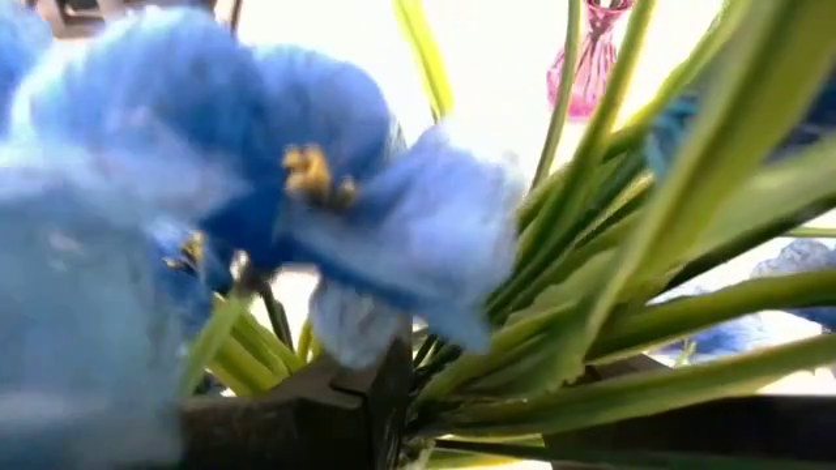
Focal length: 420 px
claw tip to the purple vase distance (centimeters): 31.7
